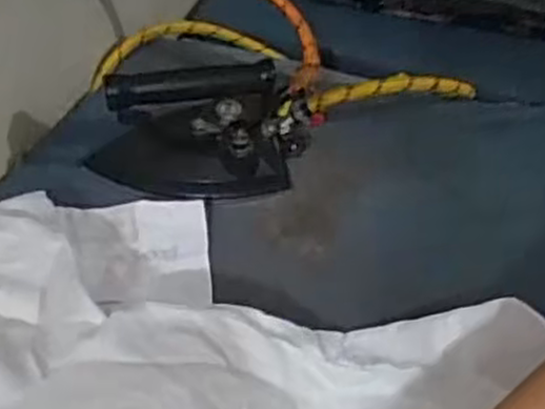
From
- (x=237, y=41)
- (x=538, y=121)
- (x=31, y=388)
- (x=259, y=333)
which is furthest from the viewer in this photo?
(x=237, y=41)

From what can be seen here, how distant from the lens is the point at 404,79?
0.808m

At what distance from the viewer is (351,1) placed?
1085mm

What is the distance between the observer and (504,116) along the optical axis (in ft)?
2.805

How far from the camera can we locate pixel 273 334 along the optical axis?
62.1 centimetres

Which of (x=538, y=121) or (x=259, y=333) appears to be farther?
(x=538, y=121)

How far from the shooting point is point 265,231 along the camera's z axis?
766 millimetres

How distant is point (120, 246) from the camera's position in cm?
74.4

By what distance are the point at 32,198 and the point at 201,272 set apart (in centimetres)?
16.0

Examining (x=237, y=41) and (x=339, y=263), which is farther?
(x=237, y=41)

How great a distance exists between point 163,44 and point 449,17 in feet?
1.232

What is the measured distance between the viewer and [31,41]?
0.847 meters

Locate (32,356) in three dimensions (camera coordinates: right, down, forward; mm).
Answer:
(-163, 104, 578)

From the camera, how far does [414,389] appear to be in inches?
24.91

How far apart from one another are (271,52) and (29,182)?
0.372 meters

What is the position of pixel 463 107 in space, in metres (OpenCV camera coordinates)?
(0.206, -0.104, 0.869)

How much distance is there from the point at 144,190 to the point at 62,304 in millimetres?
204

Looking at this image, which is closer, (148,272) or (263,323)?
(263,323)

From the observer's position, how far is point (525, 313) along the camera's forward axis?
0.627m

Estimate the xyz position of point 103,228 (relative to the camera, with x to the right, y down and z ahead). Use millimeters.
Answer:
(-152, 21, 756)

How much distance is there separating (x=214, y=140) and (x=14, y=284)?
0.245 m

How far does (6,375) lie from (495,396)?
0.348m

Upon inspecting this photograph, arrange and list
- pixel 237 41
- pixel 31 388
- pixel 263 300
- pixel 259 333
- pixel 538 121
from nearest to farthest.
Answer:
pixel 31 388, pixel 259 333, pixel 263 300, pixel 538 121, pixel 237 41
